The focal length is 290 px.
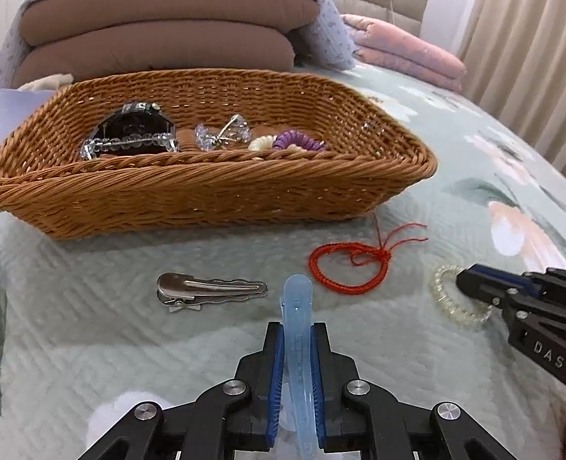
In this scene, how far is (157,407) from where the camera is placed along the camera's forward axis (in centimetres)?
6.2

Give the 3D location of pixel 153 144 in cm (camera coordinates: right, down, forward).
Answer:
(-8.1, -5.4, 16.3)

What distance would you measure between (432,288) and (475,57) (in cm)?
229.5

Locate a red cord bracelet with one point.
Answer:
(350, 263)

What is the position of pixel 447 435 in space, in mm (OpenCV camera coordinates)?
(39, 48, 48)

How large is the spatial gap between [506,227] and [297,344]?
29.5 cm

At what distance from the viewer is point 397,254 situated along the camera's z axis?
192mm

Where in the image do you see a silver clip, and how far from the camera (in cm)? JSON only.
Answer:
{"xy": [211, 289], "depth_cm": 13.9}

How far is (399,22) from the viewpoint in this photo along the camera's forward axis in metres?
1.412

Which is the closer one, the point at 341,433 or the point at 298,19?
the point at 341,433

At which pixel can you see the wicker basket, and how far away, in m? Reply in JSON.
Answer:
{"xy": [192, 197], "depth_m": 0.147}

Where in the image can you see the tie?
(440, 286)

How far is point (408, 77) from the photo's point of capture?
1.057 metres

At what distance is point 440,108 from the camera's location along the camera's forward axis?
67.7 cm

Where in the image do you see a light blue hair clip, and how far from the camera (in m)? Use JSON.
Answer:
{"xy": [298, 305], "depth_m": 0.111}

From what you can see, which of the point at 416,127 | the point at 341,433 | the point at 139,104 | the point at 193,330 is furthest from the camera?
the point at 416,127

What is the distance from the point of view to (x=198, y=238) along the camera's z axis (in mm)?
170

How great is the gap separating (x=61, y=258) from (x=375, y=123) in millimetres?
249

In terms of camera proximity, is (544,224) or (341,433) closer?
(341,433)

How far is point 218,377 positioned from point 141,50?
1.875 ft

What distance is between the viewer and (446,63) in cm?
108.5

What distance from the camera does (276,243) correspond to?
178 mm
